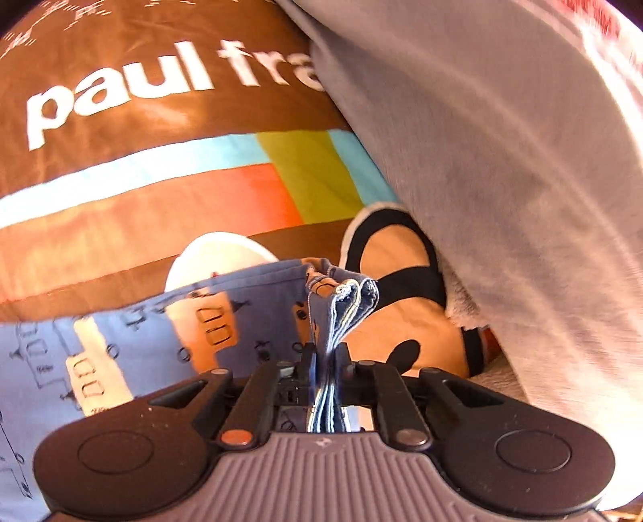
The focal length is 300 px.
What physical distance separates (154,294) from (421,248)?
23.0 centimetres

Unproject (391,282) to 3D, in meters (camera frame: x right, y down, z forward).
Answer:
(0.057, 0.003, 0.253)

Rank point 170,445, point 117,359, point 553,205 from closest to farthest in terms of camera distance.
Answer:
point 170,445, point 117,359, point 553,205

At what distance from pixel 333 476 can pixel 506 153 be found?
239mm

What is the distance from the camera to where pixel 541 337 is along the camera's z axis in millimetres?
219

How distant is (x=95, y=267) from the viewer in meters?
0.156

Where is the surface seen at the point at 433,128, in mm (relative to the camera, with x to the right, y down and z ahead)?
(97, -133, 227)

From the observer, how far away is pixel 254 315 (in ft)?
0.647

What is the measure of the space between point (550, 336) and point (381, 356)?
16.2cm

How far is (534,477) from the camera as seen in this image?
0.128 ft

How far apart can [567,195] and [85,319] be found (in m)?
0.344

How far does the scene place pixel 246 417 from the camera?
0.216ft

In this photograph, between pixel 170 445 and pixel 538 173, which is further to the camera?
pixel 538 173

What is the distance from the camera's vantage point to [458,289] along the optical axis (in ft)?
0.902

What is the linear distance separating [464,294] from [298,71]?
0.898 feet

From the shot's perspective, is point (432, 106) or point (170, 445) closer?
point (170, 445)

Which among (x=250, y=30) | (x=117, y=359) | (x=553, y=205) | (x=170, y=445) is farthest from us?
(x=250, y=30)

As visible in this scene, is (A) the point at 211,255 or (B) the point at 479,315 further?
(B) the point at 479,315

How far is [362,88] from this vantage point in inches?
9.69

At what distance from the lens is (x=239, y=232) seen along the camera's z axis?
0.667 ft

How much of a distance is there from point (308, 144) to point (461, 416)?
227 millimetres

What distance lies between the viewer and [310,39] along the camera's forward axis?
0.784 ft

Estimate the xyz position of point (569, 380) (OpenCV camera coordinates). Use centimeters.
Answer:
(23.7, 9.9, 20.2)
